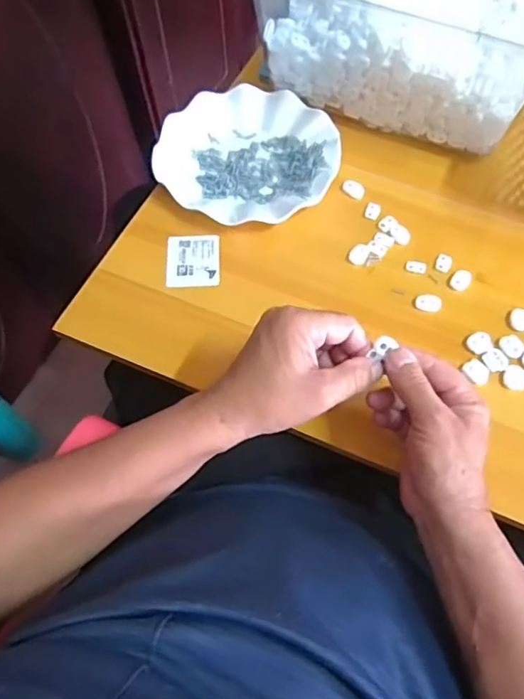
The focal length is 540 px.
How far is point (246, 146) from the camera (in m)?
0.552
